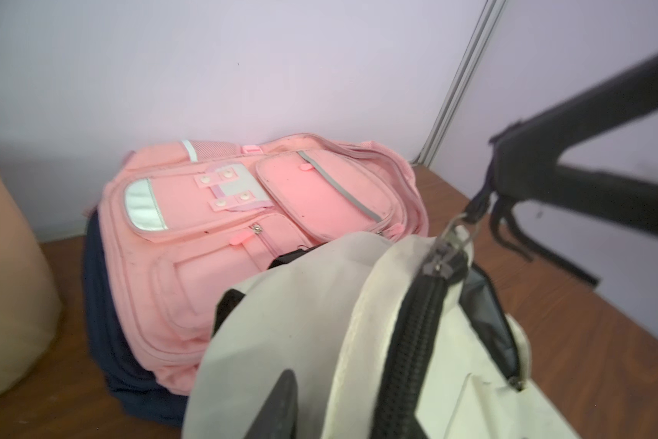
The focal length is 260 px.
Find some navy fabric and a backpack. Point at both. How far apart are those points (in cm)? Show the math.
Navy fabric: at (149, 401), depth ≈ 22.7 cm
Backpack: at (205, 208), depth ≈ 31.3 cm
Offset across the image ≈ 16.2 cm
Depth offset = 31.3 − 22.7 = 8.6 cm
Straight-line distance = √(offset across the image² + depth offset²) = √(16.2² + 8.6²) = 18.3 cm
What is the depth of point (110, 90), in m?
0.328
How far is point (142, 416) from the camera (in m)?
0.231
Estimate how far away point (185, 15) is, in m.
0.325
